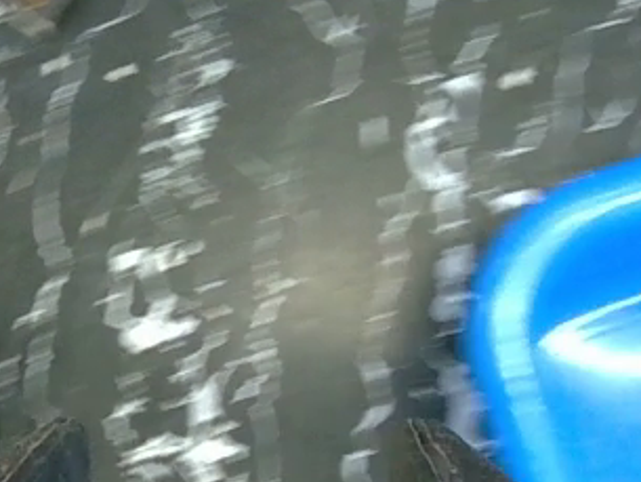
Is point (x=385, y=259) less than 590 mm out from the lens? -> Yes.
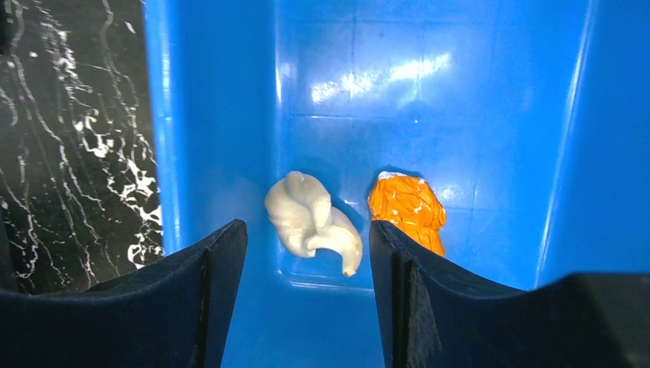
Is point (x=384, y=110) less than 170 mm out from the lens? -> No.
